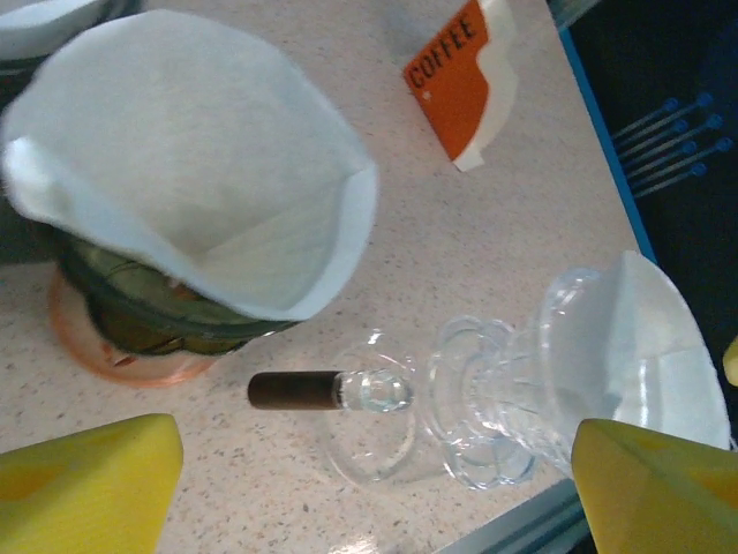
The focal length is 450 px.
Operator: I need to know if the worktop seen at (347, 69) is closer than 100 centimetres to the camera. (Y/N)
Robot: Y.
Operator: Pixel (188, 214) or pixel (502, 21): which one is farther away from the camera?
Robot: Pixel (502, 21).
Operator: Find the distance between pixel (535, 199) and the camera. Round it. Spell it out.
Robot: Fifty-six centimetres.
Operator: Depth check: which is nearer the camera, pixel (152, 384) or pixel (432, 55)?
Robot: Pixel (152, 384).
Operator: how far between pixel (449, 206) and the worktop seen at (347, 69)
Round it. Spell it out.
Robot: Seventeen centimetres.
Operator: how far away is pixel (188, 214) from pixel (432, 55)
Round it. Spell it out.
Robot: Thirty-five centimetres.
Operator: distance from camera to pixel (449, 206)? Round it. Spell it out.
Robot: Forty-six centimetres.
